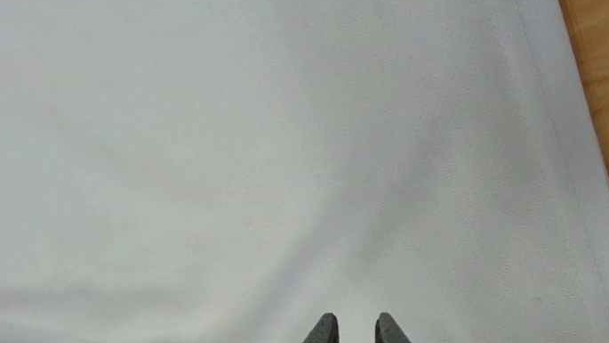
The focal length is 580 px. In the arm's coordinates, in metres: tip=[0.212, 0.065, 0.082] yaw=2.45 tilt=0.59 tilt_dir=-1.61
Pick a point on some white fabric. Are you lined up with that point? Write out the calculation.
White fabric: at (170, 141)
Where the gripper would land: (436, 220)
Gap right in the image: about -0.116 m
Gap up in the image: about 0.021 m
Image right, in the arm's axes = (cos(yaw), sin(yaw)) = (cos(2.45), sin(2.45)) = (-0.770, 0.638)
Image up, in the arm's axes = (-sin(yaw), cos(yaw)) = (-0.638, -0.770)
Move = gap right * image right + gap up * image up = -0.116 * (-0.770, 0.638) + 0.021 * (-0.638, -0.770) = (0.076, -0.090) m
Target = tip + move = (0.212, 0.065) + (0.076, -0.090) = (0.288, -0.025) m
Length of the move = sqrt(0.076^2 + (-0.090)^2) = 0.118 m
Lined up (within 0.02 m)? 0.118 >= 0.02, so no
